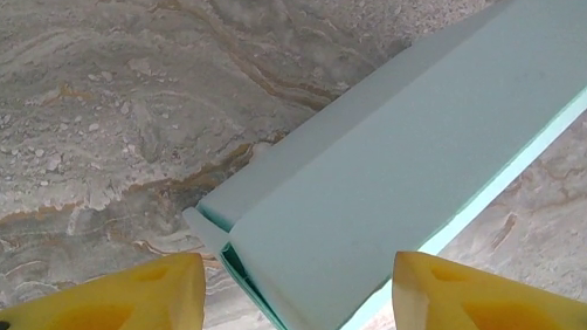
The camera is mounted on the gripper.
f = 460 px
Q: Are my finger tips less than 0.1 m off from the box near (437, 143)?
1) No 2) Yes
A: 2) Yes
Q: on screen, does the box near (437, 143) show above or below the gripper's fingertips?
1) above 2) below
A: 1) above
